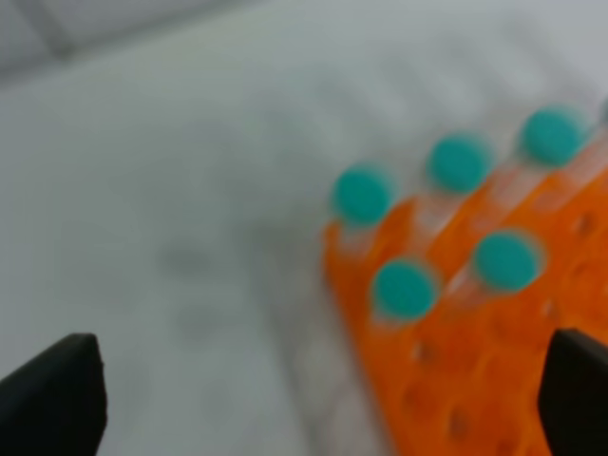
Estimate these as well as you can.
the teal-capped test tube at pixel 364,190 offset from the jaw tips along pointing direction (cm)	10.4
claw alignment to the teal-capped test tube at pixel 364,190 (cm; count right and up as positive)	1.8, 0.5
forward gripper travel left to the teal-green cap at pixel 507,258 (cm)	6.7
